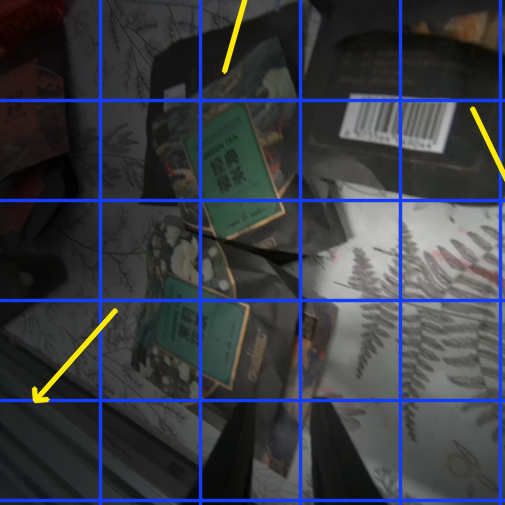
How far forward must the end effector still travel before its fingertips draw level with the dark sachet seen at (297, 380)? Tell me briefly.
Looks like 2.5 cm.
